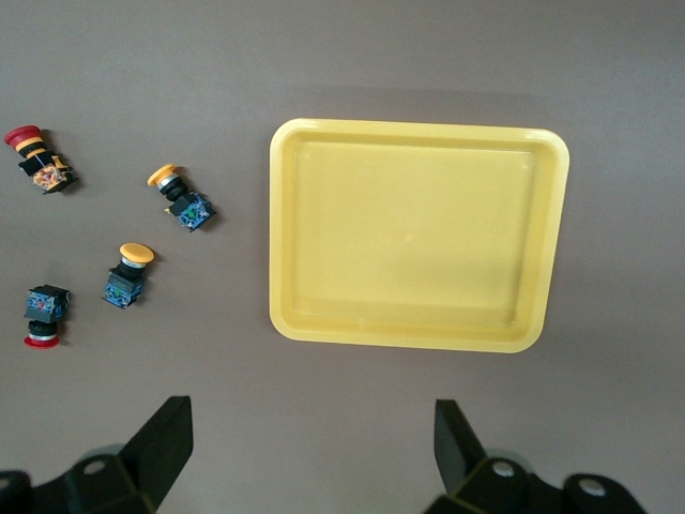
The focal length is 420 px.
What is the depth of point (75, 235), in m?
0.531
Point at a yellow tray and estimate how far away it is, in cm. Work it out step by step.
Position in the image: (414, 230)
Opposite edges: (270, 228), (555, 242)
Size in the image = sqrt((555 - 270)**2 + (242 - 228)**2) = 285 px
Physical size ~ 33.0 cm
Depth = focal length * physical size / size in the image = 420 * 33.0 / 285 = 48.6 cm
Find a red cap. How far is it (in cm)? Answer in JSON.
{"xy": [19, 134], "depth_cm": 47.5}
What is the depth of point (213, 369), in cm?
56.1
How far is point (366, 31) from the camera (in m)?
0.460
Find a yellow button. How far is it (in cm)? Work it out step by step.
Position in the image: (139, 254)
Opposite edges: (120, 247), (153, 258)
Size in the image = sqrt((153 - 120)**2 + (258 - 247)**2) = 35 px
Physical size ~ 4.1 cm
Depth = focal length * physical size / size in the image = 420 * 4.1 / 35 = 49.2 cm
